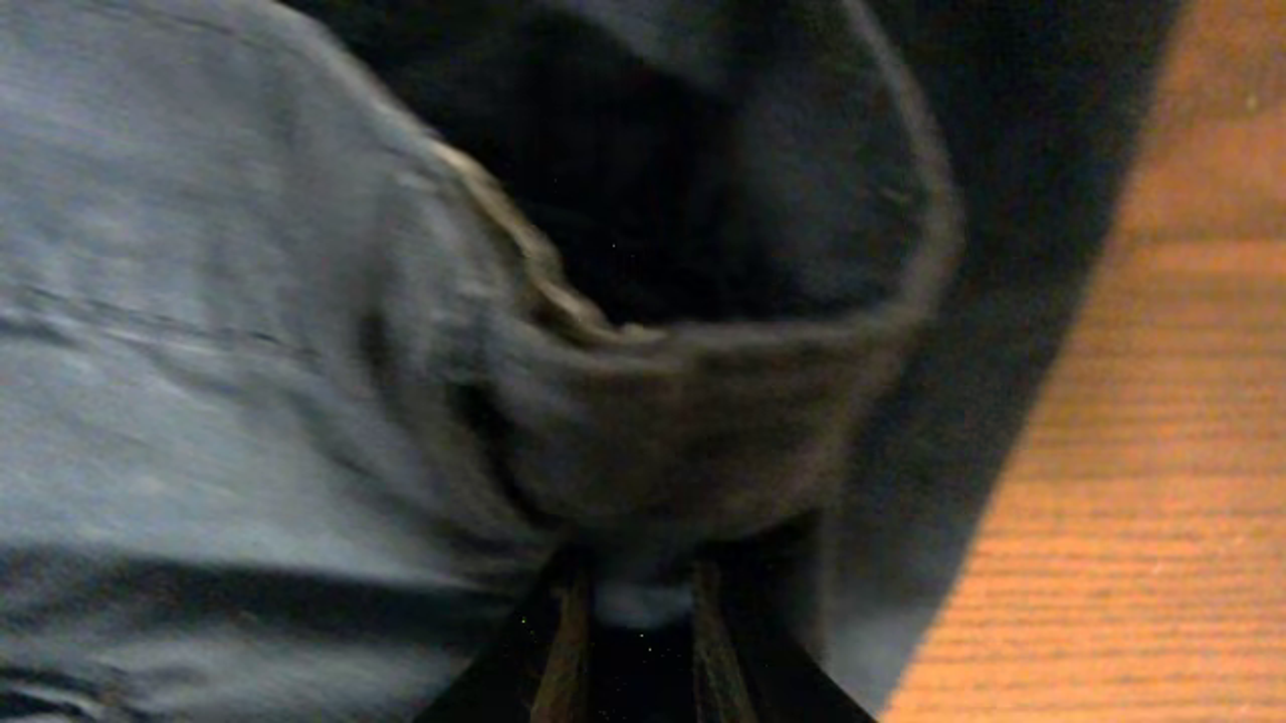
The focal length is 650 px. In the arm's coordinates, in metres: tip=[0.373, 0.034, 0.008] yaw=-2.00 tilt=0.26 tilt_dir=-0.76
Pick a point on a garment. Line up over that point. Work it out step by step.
Garment: pixel (342, 408)
Spot straight below the gripper: (629, 552)
Offset right in the image: about -0.047 m
Offset up in the image: about 0.024 m
Image right, in the arm's axes = (cos(yaw), sin(yaw)) = (cos(-2.00), sin(-2.00)) = (-0.416, -0.909)
Image up, in the arm's axes = (-sin(yaw), cos(yaw)) = (0.909, -0.416)
Move = offset right * image right + offset up * image up = -0.047 * (-0.416, -0.909) + 0.024 * (0.909, -0.416) = (0.041, 0.033) m
New position = tip + move = (0.373, 0.034) + (0.041, 0.033) = (0.414, 0.067) m
Distance to move = sqrt(0.041^2 + 0.033^2) = 0.053 m
Lined up before moving (within 0.02 m)? 0.053 >= 0.02, so no
